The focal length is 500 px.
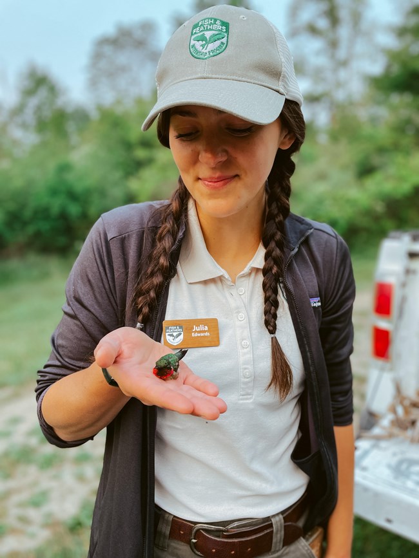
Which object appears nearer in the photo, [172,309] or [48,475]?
[172,309]

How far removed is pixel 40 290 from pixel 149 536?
12.7 meters

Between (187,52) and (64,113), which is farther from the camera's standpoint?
(64,113)

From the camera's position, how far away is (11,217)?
16.0 m

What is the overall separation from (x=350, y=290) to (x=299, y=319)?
0.79 ft

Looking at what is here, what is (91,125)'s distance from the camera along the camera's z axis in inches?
850

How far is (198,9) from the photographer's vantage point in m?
19.3

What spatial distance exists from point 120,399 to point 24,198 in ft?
53.7

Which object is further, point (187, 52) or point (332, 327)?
point (332, 327)

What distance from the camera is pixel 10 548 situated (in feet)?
9.91

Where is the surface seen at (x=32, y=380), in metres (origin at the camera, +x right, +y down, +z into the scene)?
(-2.11, 1.21, 5.98)

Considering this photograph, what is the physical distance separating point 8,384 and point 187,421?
5.15m

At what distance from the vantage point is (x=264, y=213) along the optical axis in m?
1.54

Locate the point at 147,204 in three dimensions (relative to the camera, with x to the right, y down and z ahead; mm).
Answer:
(-183, -219, 1473)

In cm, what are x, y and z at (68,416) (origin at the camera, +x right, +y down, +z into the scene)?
(-35, 34, 123)

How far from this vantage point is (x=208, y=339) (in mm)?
1323

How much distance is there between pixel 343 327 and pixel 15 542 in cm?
267

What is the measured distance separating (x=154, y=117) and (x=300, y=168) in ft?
58.1

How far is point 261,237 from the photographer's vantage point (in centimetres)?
150

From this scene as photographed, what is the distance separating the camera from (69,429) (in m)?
1.27

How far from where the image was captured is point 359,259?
1491 cm

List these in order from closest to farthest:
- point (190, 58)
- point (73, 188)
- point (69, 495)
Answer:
point (190, 58) → point (69, 495) → point (73, 188)

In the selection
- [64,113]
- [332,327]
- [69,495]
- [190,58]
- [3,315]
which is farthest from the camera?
[64,113]
